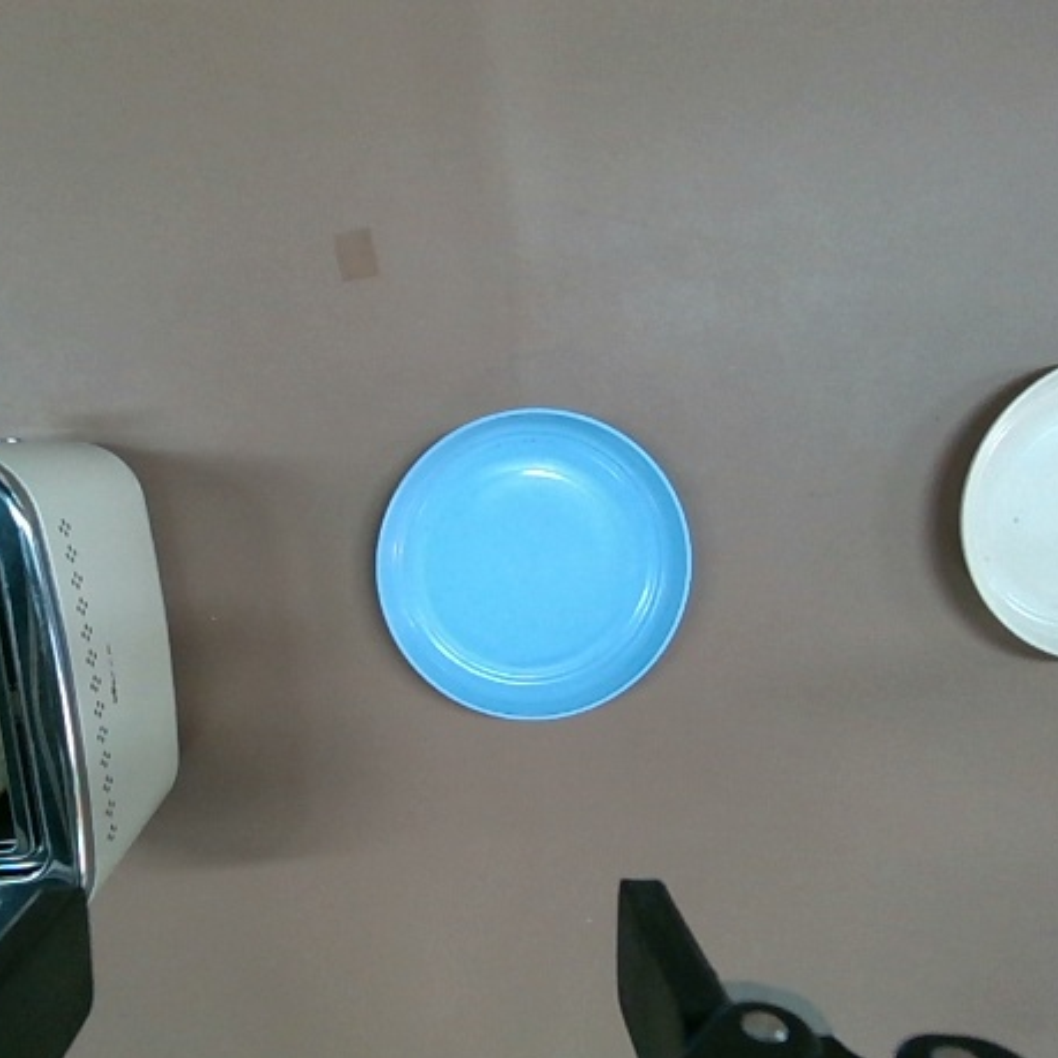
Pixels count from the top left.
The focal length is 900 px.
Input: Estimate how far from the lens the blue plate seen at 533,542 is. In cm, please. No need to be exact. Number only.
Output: 57
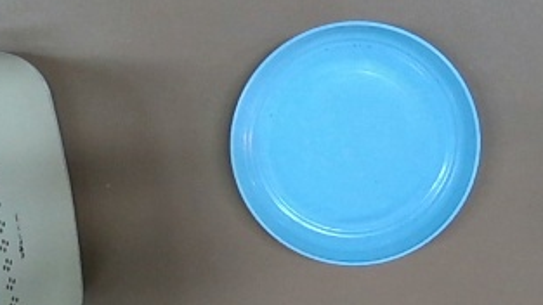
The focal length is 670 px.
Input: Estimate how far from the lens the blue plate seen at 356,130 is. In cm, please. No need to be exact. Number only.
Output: 55
